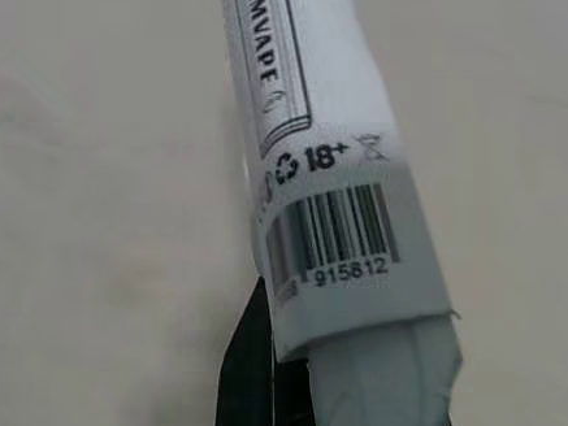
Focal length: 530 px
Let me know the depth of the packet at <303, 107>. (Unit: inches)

Around 2.9 in.

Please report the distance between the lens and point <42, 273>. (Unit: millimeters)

About 249 mm.

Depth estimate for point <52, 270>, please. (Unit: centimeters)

Roughly 24.9 cm from the viewpoint.

